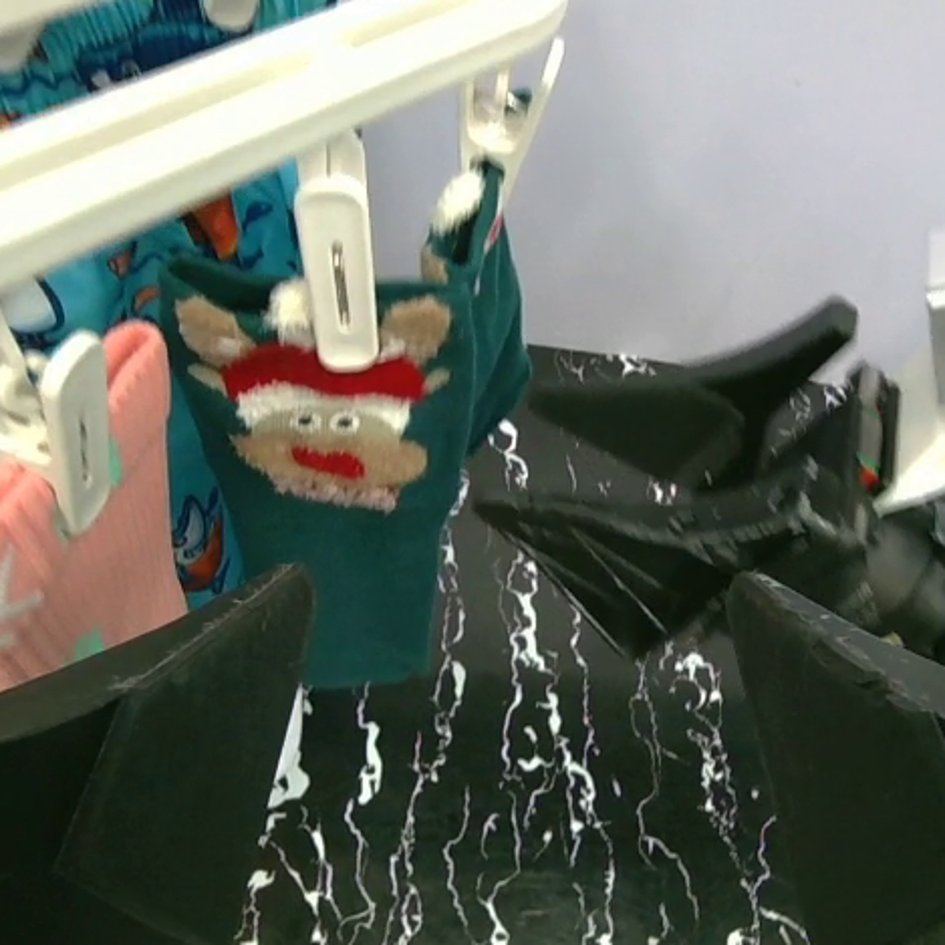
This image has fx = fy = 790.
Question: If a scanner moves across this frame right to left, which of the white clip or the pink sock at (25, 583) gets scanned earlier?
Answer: the white clip

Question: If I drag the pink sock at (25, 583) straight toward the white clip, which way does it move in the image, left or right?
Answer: right

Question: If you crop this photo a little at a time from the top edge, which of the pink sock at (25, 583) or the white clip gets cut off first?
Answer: the white clip

